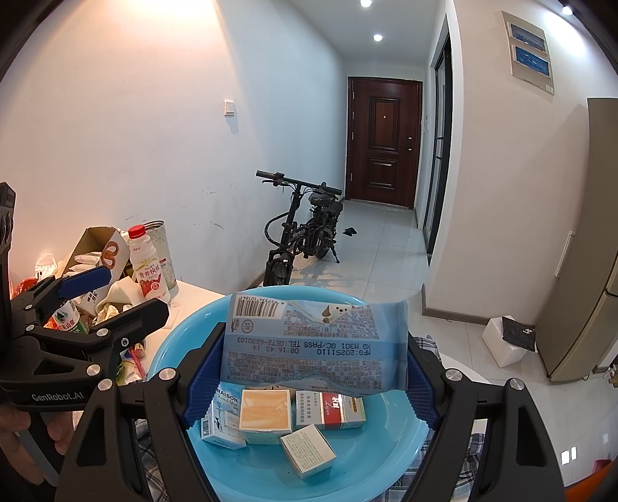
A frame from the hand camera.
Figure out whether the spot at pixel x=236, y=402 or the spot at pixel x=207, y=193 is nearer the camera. spot at pixel x=236, y=402
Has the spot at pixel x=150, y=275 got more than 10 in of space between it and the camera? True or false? True.
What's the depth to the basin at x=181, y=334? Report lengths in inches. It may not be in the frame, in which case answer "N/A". 9.9
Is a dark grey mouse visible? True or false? False.
